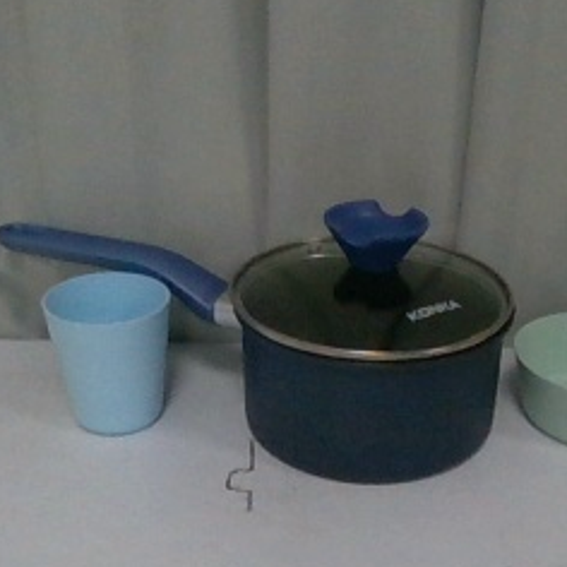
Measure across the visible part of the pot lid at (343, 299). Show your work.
Actual size ≈ 16.5 cm
Edge pixels: (231, 293), (512, 308)
Size in the image = √((512 − 231)² + (308 − 293)²) = 281 px
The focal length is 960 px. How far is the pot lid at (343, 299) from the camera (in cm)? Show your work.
Distance from the camera = focal length × actual size ÷ size in the image = 960 × 16.5 ÷ 281 = 56.4 cm
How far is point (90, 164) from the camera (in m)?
0.612
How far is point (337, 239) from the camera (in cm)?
55.1
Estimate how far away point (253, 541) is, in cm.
52.1
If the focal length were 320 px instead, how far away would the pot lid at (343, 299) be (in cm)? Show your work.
Distance from the camera = focal length × actual size ÷ size in the image = 320 × 16.5 ÷ 281 = 18.8 cm
